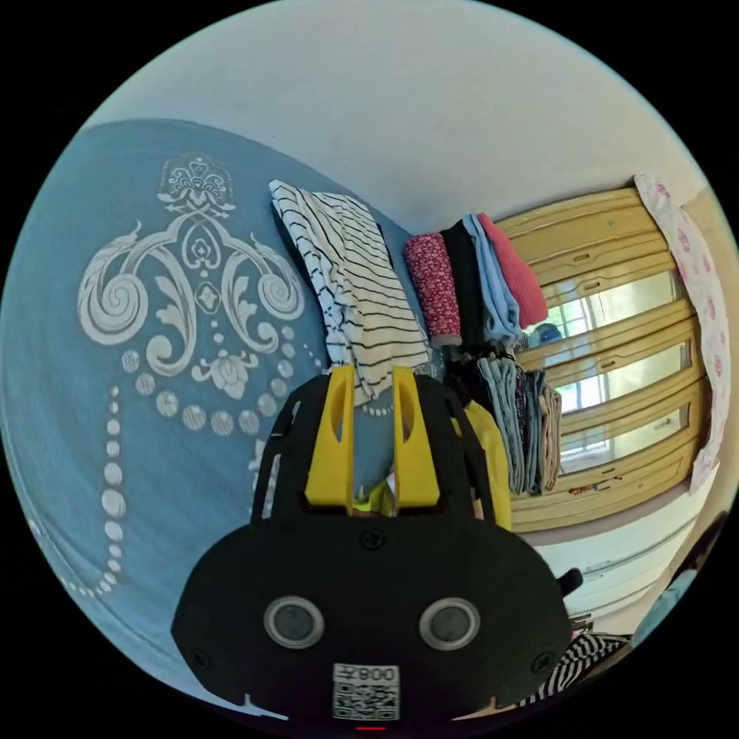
Give me the range from the camera to the point at <423, 555>. In centimetres, please. Tell me briefly.

4.3 centimeters or so.

Give me the range from the camera to the point at <404, 570>. In centimetres, please. Tell me briefly.

4.0 centimeters or so.

Give me the range from the camera to the point at <441, 531>. In centimetres, please. Tell me briefly.

4.8 centimeters or so.

Give me the range from the camera to the point at <435, 526>. In centimetres, please. Tell me briefly.

4.9 centimeters or so.

